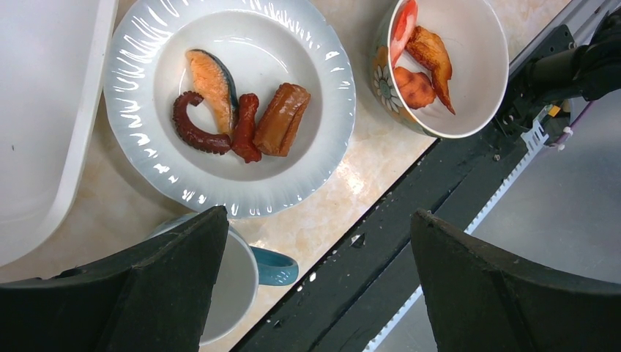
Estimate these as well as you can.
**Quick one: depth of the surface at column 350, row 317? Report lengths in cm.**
35.5 cm

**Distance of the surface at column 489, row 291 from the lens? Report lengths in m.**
0.080 m

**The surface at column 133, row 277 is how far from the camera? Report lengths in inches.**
2.9 in

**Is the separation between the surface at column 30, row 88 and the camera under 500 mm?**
Yep

